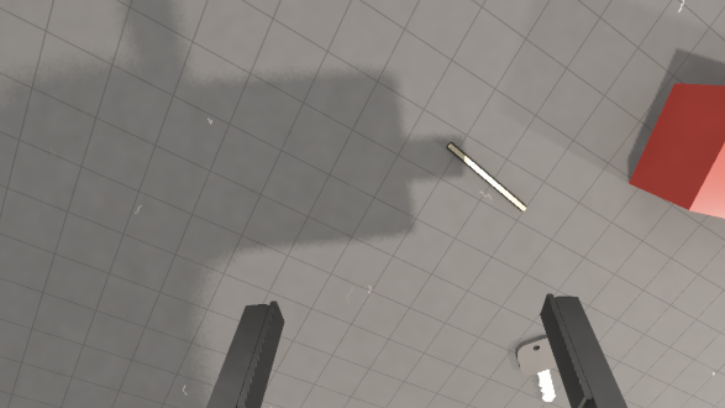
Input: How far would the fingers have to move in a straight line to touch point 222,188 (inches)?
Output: Roughly 4.4 inches.
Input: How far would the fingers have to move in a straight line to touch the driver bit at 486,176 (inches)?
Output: Roughly 3.5 inches.
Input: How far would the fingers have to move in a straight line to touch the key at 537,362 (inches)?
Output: Roughly 5.9 inches.
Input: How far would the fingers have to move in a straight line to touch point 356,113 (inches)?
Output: Roughly 3.6 inches.
